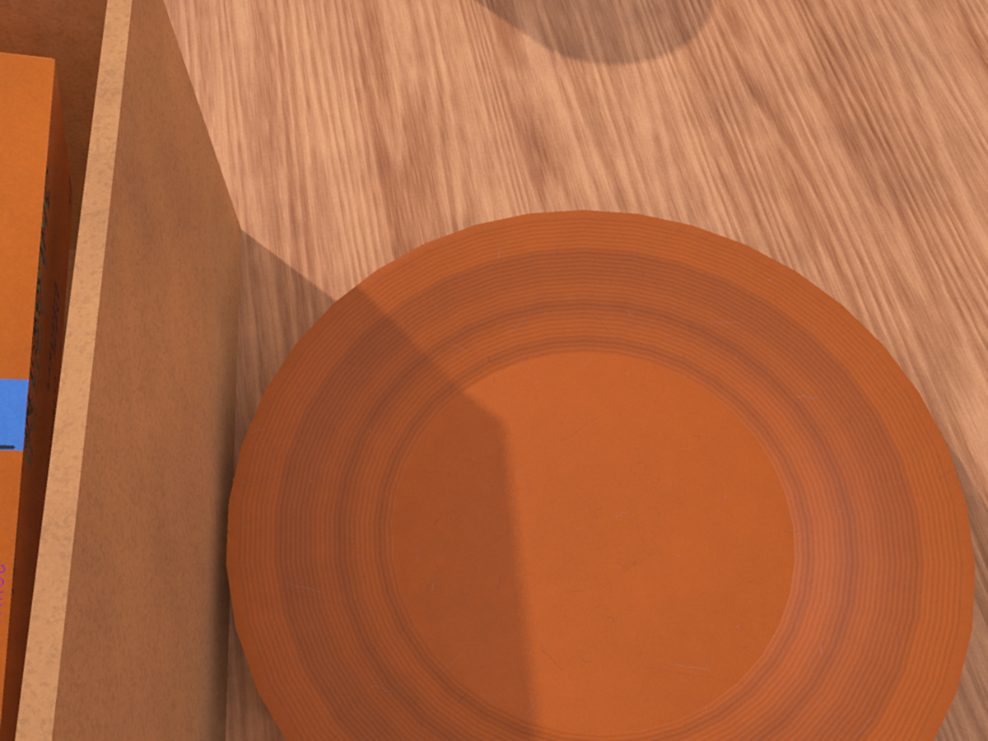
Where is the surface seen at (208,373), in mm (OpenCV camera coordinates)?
(-80, 1, 294)

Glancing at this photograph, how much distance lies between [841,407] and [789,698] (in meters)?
0.09

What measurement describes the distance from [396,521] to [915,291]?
0.19 metres

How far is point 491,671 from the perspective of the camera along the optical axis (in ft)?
0.93

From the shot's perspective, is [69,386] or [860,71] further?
[860,71]

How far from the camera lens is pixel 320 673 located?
0.27m

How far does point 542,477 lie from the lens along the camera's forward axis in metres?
0.31

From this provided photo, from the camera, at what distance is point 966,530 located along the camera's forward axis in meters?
0.29

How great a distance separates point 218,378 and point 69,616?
5.38 inches

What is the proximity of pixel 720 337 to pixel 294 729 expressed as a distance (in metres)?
0.17

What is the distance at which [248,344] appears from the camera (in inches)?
13.36

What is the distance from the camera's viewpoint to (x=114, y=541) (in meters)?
0.20

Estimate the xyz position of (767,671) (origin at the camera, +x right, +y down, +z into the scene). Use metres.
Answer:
(0.074, 0.081, 0.283)

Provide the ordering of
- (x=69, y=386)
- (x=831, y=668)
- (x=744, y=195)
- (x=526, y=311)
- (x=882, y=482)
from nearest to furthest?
(x=69, y=386) < (x=831, y=668) < (x=882, y=482) < (x=526, y=311) < (x=744, y=195)

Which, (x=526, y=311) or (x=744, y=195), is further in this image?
(x=744, y=195)

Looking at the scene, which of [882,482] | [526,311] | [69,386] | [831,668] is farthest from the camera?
[526,311]

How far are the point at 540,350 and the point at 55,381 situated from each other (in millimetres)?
143

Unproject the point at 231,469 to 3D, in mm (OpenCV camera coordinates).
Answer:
(-78, 30, 315)

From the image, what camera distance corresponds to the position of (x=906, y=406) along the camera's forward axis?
30.6 cm

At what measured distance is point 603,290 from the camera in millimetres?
336

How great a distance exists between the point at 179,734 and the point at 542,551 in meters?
0.11

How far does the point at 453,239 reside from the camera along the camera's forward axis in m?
0.33
